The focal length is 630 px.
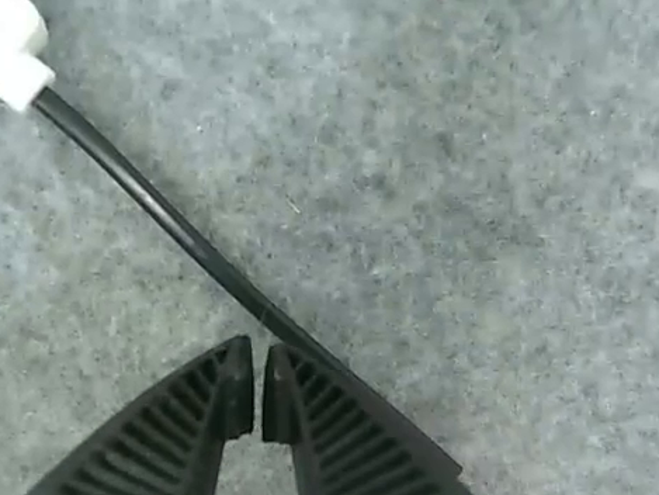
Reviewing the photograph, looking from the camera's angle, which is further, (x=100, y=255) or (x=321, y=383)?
(x=100, y=255)

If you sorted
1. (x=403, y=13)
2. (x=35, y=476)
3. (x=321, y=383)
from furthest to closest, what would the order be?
1. (x=403, y=13)
2. (x=35, y=476)
3. (x=321, y=383)

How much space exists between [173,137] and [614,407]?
13.4 cm

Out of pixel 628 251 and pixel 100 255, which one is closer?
pixel 100 255

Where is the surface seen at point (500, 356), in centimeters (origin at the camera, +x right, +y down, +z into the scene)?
(4.4, 2.8, 16.6)

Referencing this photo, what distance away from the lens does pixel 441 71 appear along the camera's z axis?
0.542ft

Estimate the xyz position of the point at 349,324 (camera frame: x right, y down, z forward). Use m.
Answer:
(0.005, 0.019, 0.158)

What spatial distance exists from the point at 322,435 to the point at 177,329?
60 mm

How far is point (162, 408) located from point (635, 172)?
13.9 centimetres

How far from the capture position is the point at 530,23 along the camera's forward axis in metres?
0.170

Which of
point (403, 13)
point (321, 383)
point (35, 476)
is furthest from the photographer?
point (403, 13)

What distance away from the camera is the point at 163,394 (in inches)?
4.25

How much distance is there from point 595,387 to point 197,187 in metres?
0.116

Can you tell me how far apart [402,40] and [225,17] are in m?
0.045

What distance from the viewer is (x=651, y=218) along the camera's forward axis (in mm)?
175

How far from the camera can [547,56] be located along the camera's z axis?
0.561 feet

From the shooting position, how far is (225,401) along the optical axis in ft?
0.377

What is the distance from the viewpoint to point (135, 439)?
0.320ft

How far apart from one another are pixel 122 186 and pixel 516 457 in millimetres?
120

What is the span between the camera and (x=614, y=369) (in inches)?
6.76

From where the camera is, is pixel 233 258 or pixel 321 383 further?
pixel 233 258

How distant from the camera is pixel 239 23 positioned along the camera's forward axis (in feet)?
0.512

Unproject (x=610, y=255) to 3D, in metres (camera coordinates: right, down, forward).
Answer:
(0.075, 0.002, 0.173)
